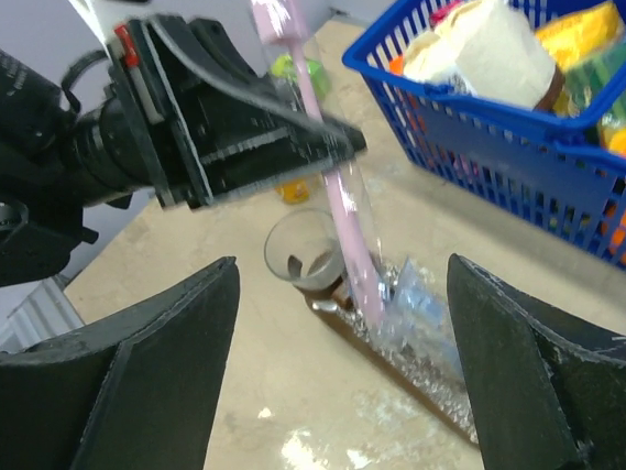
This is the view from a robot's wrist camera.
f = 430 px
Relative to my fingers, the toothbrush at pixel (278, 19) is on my left.
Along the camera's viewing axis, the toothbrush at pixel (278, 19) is 20.0 cm out.
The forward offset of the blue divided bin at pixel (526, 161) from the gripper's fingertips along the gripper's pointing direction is 20.6 cm.
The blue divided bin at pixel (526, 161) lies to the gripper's right.
